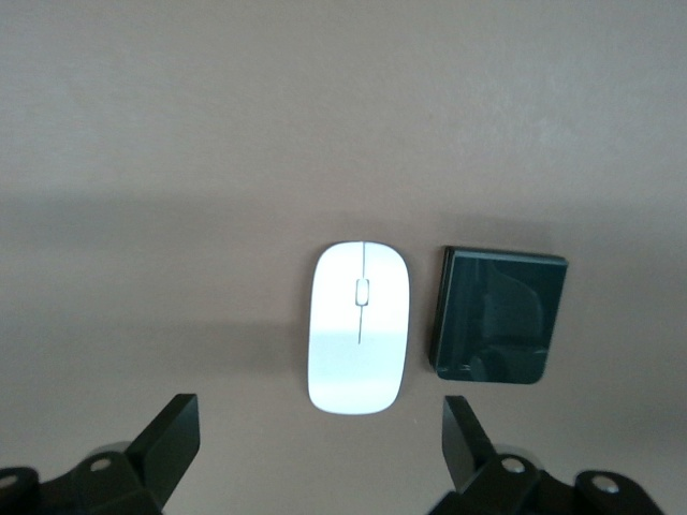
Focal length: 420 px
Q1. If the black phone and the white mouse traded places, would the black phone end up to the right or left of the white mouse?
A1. left

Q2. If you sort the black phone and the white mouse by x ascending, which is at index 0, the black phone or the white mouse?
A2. the white mouse

